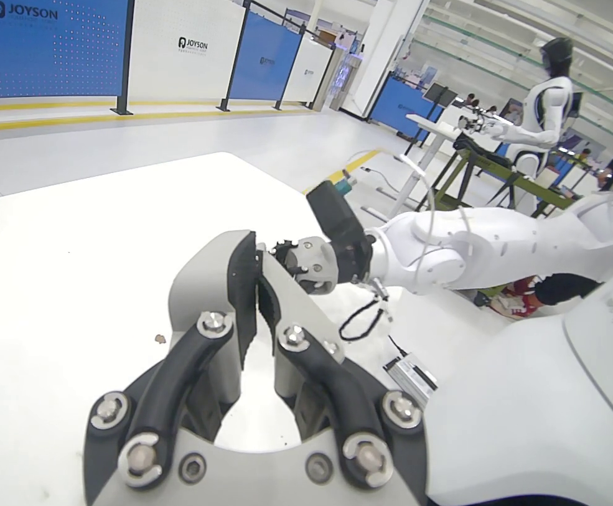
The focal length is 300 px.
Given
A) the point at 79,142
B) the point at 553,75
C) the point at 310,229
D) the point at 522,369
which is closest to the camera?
the point at 522,369

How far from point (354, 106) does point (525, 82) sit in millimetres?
3083

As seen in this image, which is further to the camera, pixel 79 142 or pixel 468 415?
pixel 79 142

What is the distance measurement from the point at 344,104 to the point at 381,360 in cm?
606.4

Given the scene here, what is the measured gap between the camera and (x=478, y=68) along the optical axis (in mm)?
5734

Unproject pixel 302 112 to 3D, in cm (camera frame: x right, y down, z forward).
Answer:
(-6.0, -224.1, 480.6)

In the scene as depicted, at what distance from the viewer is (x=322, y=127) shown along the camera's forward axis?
457.9cm

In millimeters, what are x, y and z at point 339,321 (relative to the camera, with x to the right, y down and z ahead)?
(53, 112, 494)

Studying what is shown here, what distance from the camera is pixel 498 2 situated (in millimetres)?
5313

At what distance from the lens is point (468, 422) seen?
26.7 centimetres

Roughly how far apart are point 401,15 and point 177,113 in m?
4.330

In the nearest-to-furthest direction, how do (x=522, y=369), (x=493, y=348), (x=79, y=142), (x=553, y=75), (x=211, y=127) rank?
(x=522, y=369)
(x=493, y=348)
(x=79, y=142)
(x=553, y=75)
(x=211, y=127)

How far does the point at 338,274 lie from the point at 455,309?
1.955 m

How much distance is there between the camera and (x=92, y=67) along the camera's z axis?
1.900 meters

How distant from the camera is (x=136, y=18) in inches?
79.14

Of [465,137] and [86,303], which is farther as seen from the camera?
[465,137]

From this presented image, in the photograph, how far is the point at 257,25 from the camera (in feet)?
10.668

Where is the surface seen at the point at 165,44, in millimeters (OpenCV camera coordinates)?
(-1184, -1777, 2358)

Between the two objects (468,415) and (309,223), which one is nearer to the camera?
(468,415)

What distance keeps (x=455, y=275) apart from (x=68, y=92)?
8.548 ft

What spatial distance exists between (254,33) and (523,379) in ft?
13.333

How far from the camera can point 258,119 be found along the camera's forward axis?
141.37 inches

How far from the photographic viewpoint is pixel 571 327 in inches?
10.38
